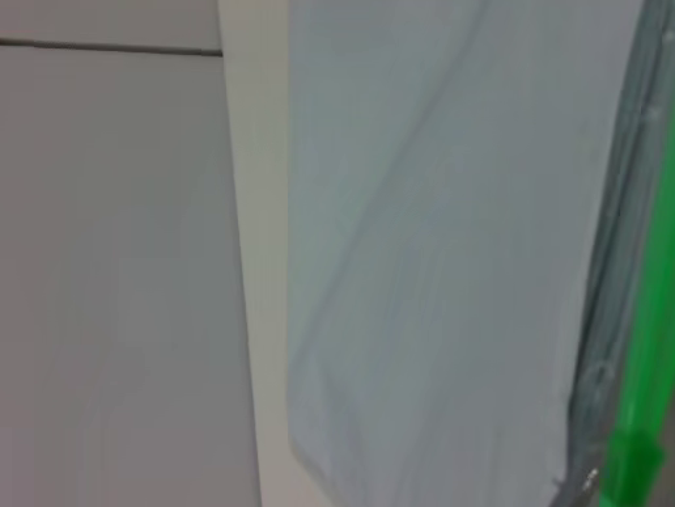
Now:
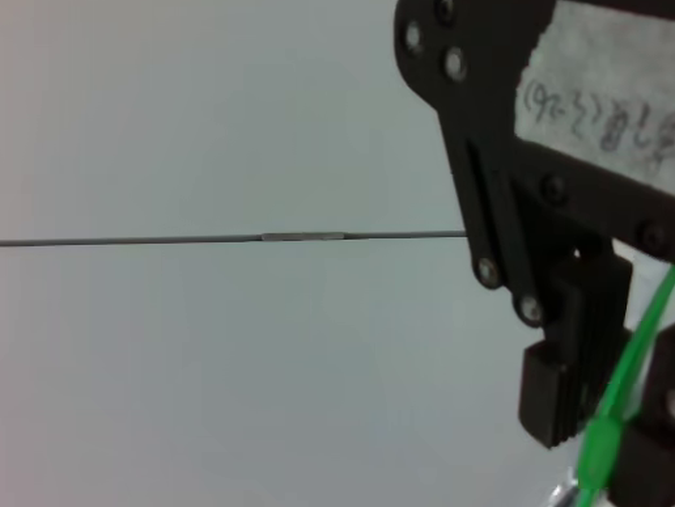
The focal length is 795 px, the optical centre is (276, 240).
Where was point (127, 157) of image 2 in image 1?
out of view
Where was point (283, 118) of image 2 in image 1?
out of view
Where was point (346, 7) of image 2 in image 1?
out of view
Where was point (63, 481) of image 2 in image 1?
out of view
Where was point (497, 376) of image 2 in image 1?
[165, 201]
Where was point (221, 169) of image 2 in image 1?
out of view
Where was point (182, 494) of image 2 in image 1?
out of view
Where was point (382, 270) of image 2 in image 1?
[39, 83]
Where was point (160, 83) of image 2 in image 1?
out of view
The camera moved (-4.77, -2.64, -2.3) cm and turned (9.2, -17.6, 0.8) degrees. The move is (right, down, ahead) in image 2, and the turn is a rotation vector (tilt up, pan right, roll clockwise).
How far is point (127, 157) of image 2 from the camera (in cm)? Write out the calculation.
Match in image 1: out of view, so can't triangulate
Estimated depth ≈ 41.9 cm
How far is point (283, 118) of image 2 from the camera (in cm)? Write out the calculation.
Match in image 1: out of view, so can't triangulate
Estimated depth ≈ 42.7 cm
